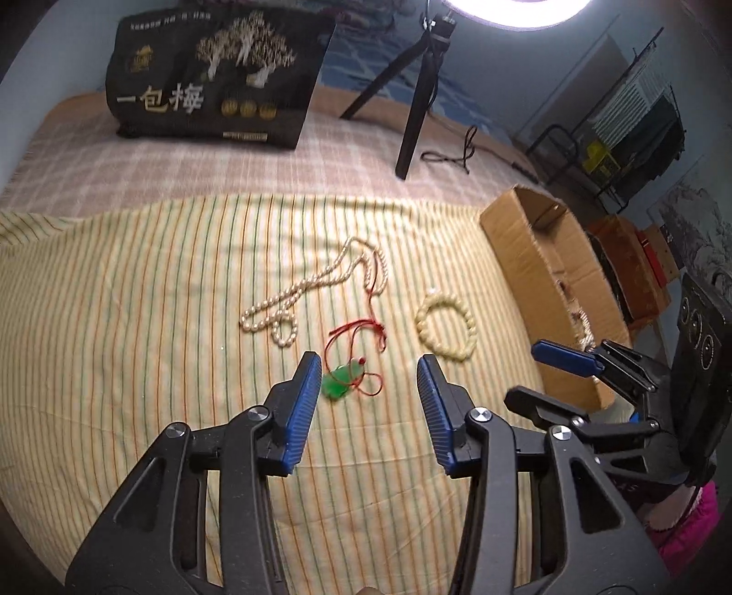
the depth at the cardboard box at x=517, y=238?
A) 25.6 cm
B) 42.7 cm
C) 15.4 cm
A)
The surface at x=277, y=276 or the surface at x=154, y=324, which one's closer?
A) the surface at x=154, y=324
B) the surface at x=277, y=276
A)
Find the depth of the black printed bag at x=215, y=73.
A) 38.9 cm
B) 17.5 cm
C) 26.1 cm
B)
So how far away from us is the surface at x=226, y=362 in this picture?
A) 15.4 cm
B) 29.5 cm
A)
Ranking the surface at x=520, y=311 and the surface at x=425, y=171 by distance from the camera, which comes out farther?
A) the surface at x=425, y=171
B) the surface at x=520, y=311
A)
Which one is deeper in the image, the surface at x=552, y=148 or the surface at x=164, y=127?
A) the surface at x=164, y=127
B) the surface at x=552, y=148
B)
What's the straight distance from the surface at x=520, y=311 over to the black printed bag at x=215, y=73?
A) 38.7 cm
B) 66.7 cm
A)
